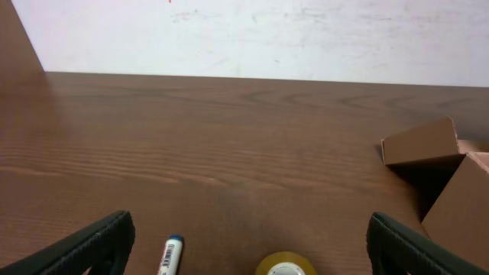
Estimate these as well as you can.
the blue cap left/right of gripper	left
TCP vertical move in camera frame for the blue cap	down
the tape roll separation from fingertips (inches)	5.7
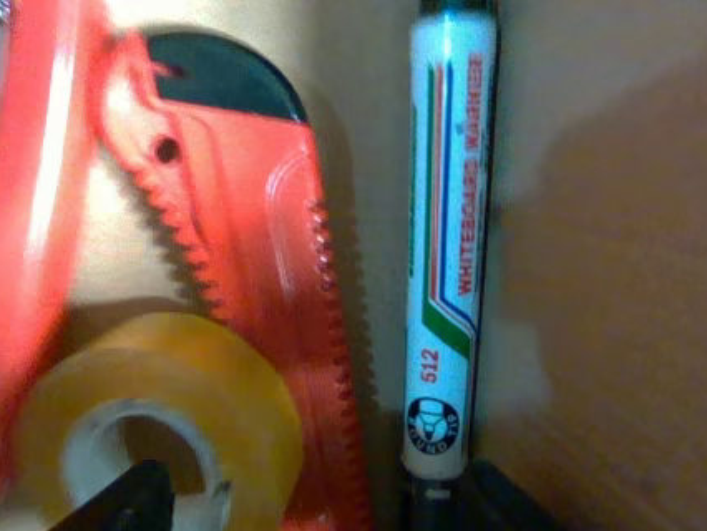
the marker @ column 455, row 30 left/right of gripper	right
TCP vertical move in camera frame for the marker	up
the tape roll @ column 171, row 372 separation from fingertips (inches)	1.2
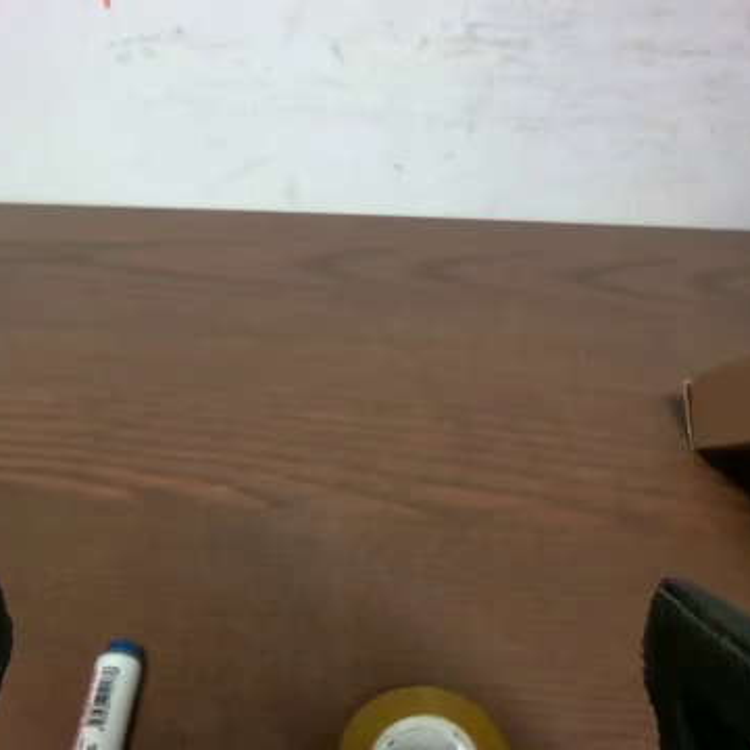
the marker left/right of gripper	left
TCP vertical move in camera frame for the tape roll	down
